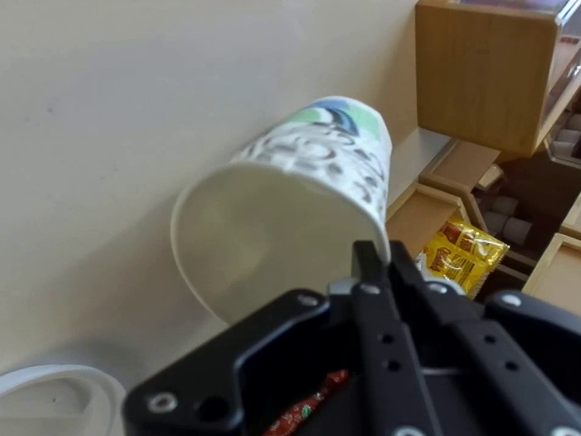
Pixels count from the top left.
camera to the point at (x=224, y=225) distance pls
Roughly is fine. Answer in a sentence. The point at (x=224, y=225) appears at a camera distance of 195 millimetres.
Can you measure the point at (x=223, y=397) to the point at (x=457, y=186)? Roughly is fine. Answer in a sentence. In the real scene, the point at (x=223, y=397) and the point at (x=457, y=186) are separated by 371 millimetres, point to point.
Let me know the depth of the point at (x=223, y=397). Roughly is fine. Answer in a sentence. From the lens, the point at (x=223, y=397) is about 87 millimetres away.
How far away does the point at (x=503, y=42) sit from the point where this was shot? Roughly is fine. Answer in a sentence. In camera coordinates, the point at (x=503, y=42) has a depth of 291 millimetres.
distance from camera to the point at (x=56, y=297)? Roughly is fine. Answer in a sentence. Relative to the camera, the point at (x=56, y=297) sits at a depth of 184 millimetres.
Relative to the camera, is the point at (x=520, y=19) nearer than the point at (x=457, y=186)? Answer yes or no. yes
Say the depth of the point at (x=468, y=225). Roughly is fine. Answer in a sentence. From where the picture was taken, the point at (x=468, y=225) is about 396 millimetres away.
